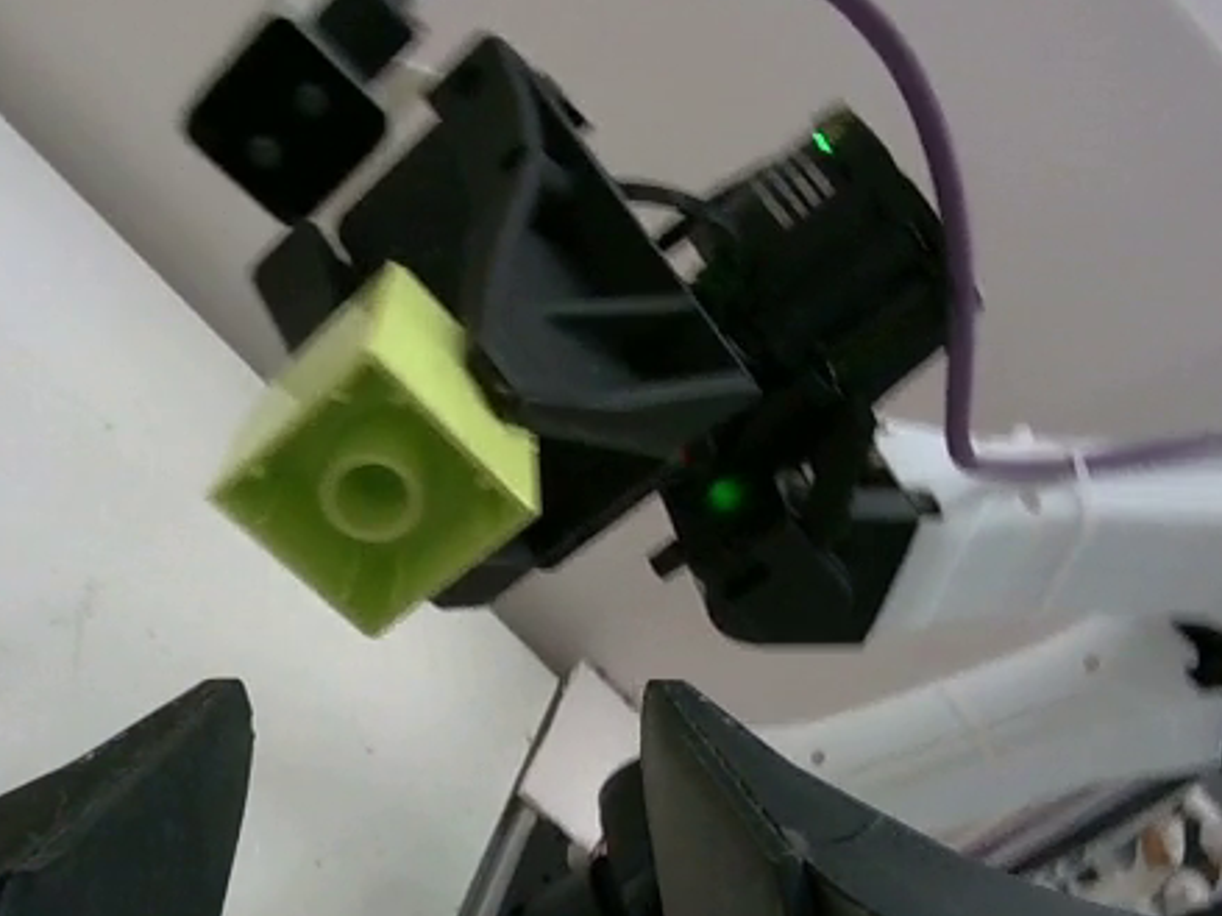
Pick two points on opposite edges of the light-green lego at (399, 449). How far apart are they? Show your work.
True size: about 3.7 cm
Endpoints: (285, 564), (470, 379)
Apparent size = sqrt((470 - 285)^2 + (564 - 379)^2) = 262 px
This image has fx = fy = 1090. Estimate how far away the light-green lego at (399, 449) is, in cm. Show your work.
Distance from the camera = focal length * true size / apparent size = 1090 * 3.7 / 262 = 15.4 cm
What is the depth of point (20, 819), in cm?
9.3
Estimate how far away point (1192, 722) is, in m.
0.429
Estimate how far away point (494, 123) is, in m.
0.229
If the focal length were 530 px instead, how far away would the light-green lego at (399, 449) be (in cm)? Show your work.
Distance from the camera = focal length * true size / apparent size = 530 * 3.7 / 262 = 7.5 cm
